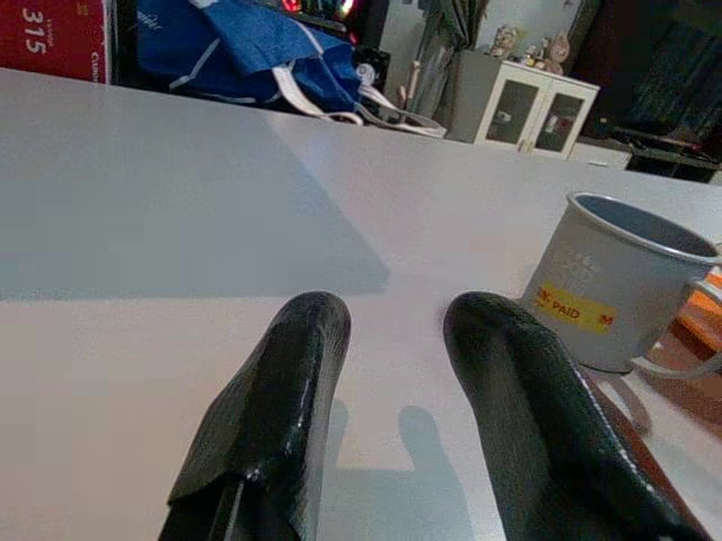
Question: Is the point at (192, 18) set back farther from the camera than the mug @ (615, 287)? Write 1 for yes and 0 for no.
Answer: 1

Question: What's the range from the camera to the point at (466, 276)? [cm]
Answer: Approximately 32.7 centimetres.

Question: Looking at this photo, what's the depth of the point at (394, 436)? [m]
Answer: Approximately 0.179 metres.

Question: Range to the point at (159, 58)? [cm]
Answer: Approximately 66.2 centimetres.

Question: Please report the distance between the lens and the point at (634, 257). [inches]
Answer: Approximately 9.2 inches.

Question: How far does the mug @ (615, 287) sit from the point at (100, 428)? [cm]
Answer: Approximately 24.3 centimetres.

